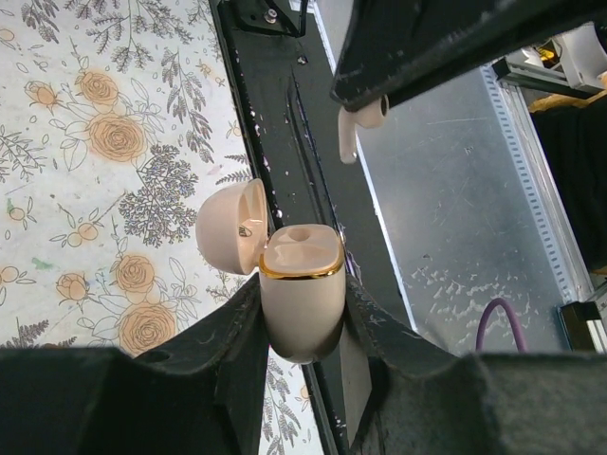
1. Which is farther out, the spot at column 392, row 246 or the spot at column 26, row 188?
the spot at column 392, row 246
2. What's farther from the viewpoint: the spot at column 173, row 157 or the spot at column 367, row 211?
the spot at column 367, row 211
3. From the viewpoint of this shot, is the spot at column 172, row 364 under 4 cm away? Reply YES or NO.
NO
